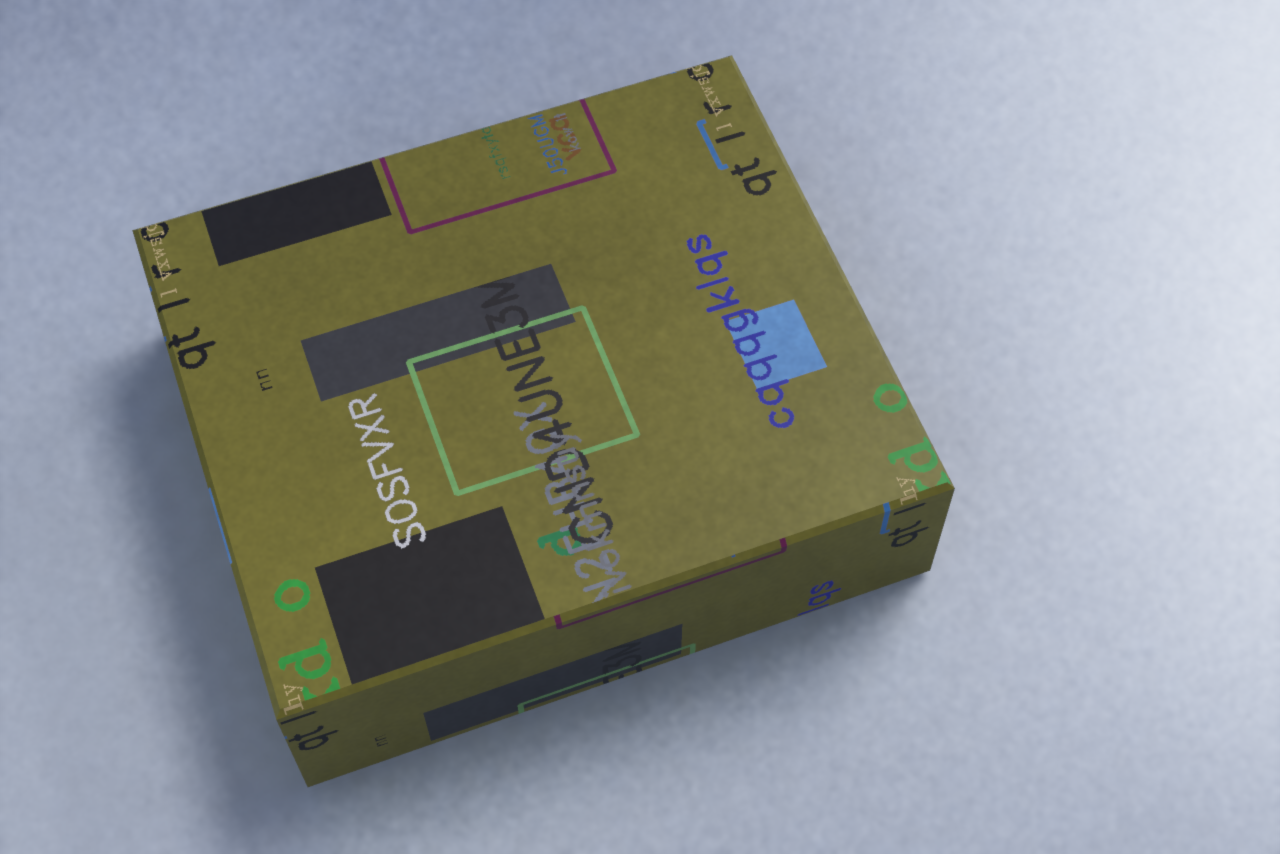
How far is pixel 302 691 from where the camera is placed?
0.733ft

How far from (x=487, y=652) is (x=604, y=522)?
0.022 m

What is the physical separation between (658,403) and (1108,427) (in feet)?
0.228

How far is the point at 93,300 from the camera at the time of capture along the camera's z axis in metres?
0.281

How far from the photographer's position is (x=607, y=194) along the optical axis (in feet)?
0.849

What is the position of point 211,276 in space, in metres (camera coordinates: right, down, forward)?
(-0.057, -0.020, 0.252)

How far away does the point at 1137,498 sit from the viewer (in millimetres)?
264

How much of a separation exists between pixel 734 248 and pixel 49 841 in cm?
11.7

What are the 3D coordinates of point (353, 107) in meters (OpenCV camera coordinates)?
(-0.045, -0.050, 0.299)

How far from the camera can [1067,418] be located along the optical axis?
27.1cm

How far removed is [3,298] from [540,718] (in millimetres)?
104

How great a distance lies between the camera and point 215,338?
248mm

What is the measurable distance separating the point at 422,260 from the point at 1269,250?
0.417 feet

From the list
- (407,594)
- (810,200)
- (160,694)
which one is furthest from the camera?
(810,200)

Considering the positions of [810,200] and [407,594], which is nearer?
[407,594]

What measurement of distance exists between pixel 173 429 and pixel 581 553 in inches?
2.83

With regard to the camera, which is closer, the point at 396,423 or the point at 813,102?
the point at 396,423

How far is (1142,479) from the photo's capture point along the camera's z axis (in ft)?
0.872

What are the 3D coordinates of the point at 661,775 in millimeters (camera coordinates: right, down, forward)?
(3, 45, 245)

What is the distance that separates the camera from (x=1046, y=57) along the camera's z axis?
0.996ft

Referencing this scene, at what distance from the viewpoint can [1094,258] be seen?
284 millimetres

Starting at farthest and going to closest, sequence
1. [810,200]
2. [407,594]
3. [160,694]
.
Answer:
[810,200]
[160,694]
[407,594]

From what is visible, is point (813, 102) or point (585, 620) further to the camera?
point (813, 102)
